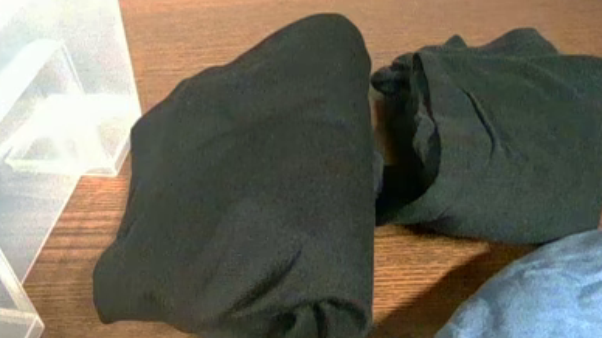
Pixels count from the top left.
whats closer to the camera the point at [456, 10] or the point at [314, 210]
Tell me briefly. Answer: The point at [314, 210].
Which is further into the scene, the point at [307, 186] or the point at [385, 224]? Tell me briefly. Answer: The point at [385, 224], it's more distant.
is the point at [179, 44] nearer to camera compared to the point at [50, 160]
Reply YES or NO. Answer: NO
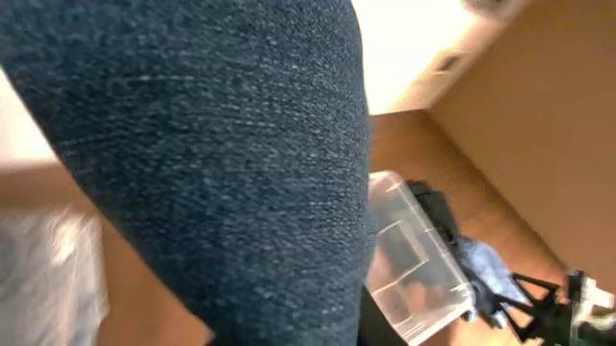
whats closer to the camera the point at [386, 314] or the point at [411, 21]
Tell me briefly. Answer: The point at [386, 314].
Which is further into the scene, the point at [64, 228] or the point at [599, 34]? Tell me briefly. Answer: The point at [599, 34], it's more distant.
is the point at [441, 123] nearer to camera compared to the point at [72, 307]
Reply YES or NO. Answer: NO
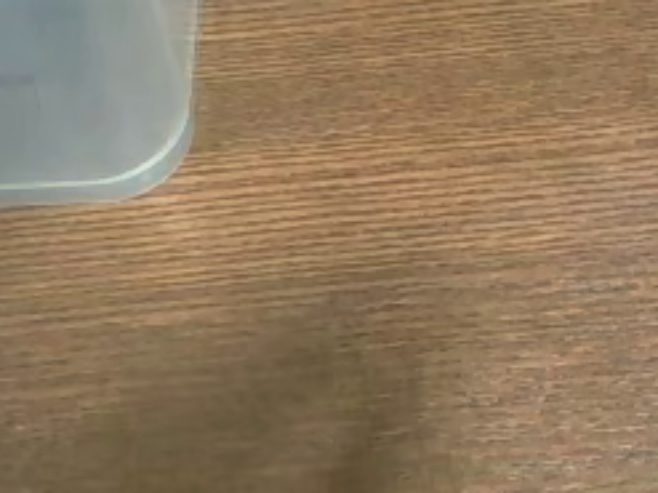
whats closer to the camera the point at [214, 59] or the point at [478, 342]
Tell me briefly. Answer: The point at [478, 342].
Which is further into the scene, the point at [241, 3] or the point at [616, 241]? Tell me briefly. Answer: The point at [241, 3], it's more distant.
